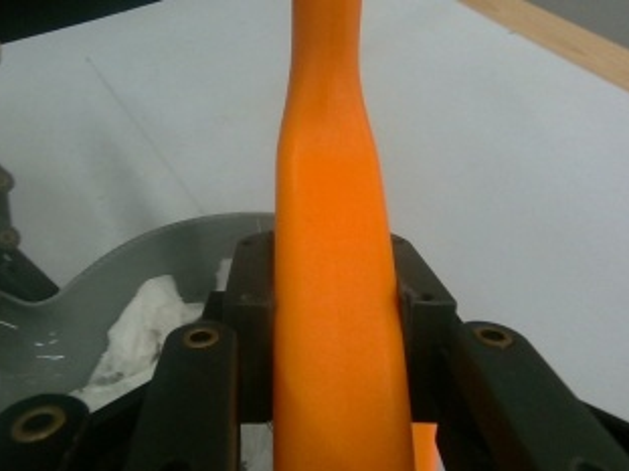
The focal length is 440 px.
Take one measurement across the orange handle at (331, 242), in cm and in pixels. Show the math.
Real size ≈ 2.2 cm
Opposite edges: (275, 244), (388, 241)
Size in pixels = √((388 - 275)² + (244 - 241)²) = 113 px
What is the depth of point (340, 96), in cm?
10.2
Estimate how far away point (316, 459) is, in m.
0.067
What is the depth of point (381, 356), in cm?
7.4
